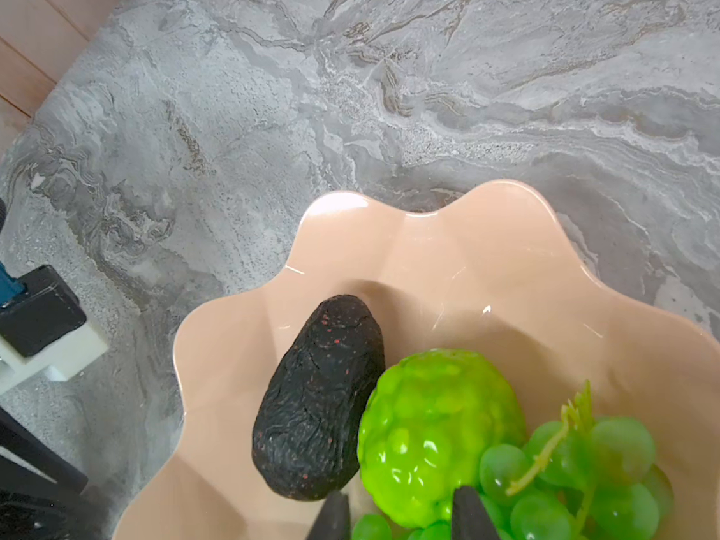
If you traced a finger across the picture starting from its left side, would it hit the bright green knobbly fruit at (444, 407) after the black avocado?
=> yes
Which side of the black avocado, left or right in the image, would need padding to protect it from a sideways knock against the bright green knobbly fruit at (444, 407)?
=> right
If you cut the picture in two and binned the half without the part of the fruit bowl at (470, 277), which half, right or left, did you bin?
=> left
